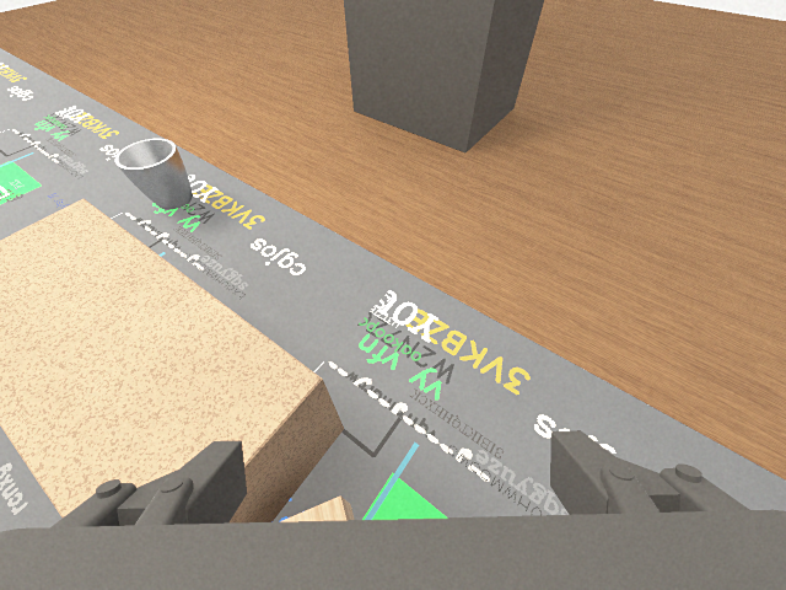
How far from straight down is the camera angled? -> 36 degrees
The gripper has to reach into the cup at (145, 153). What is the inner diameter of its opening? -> 0.05 m
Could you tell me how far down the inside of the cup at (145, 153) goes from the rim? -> 0.05 m
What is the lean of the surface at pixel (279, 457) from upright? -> 0 degrees
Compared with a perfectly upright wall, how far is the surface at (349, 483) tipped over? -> 90 degrees
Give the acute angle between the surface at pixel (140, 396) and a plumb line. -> 90 degrees
